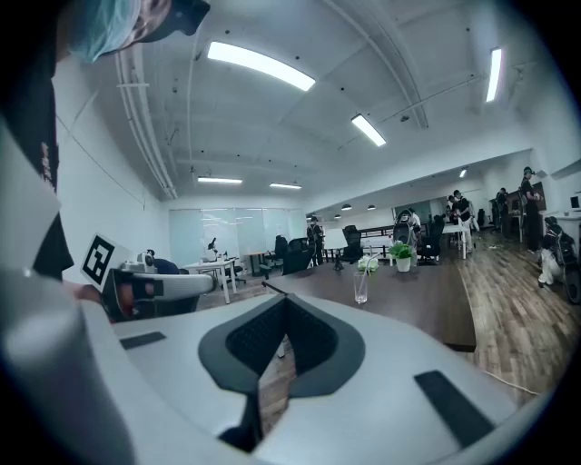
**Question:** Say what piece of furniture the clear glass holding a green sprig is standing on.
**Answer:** a dark brown table

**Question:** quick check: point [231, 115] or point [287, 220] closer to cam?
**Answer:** Point [231, 115].

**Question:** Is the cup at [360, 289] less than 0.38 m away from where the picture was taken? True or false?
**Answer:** False.

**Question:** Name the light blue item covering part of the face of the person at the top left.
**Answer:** a face mask

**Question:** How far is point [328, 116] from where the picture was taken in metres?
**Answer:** Approximately 2.61 m.

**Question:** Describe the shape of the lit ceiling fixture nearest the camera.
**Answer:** It is a long, narrow strip that looks slightly curved through the lens.

